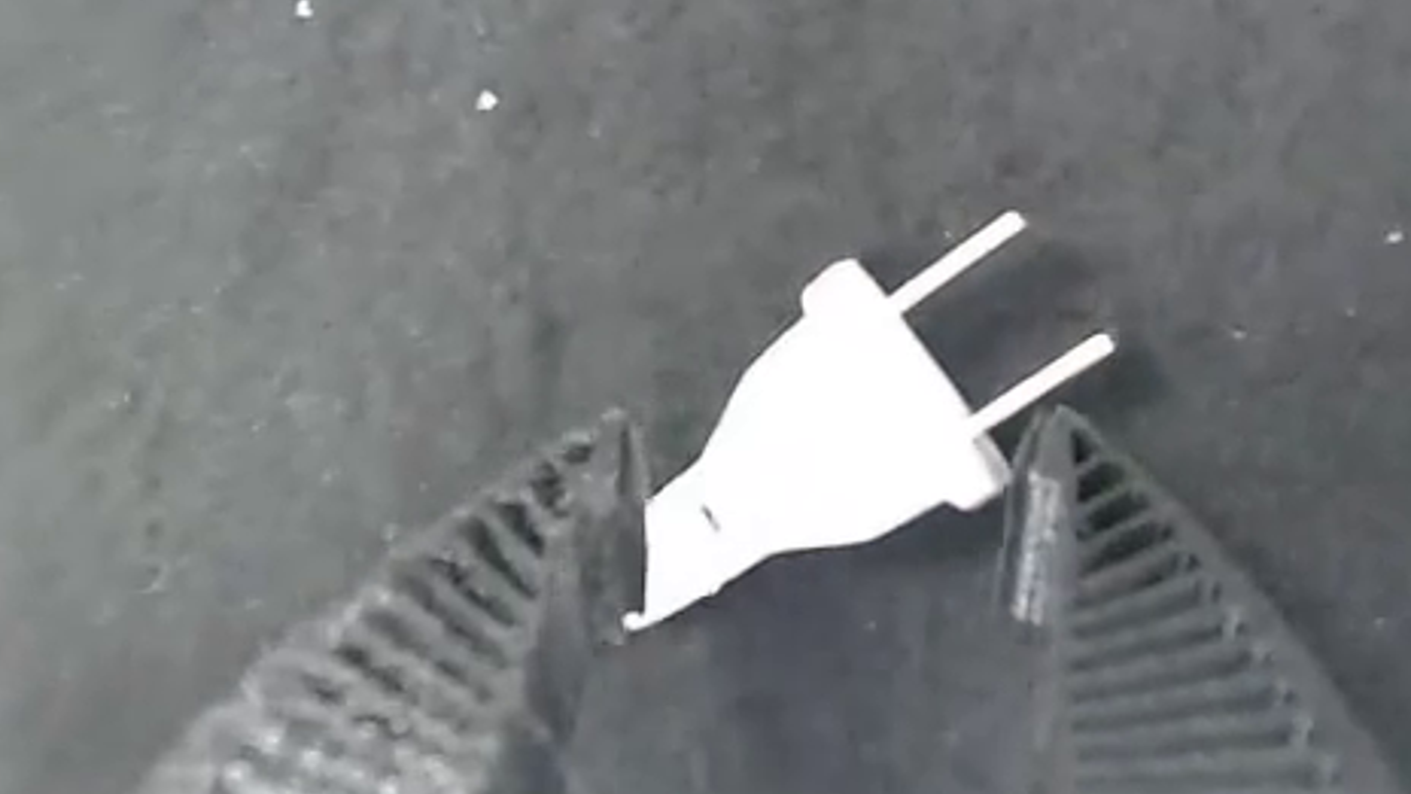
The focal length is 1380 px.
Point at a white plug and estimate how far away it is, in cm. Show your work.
Position in the image: (843, 439)
Edge pixels: (803, 291), (887, 529)
Span in the image = sqrt((887 - 803)^2 + (529 - 291)^2) = 252 px
Real span ≈ 2.3 cm
Distance from the camera = focal length * real span / span in the image = 1380 * 2.3 / 252 = 12.6 cm
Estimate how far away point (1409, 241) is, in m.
0.118
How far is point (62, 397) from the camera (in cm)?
15.1
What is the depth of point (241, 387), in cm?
14.6
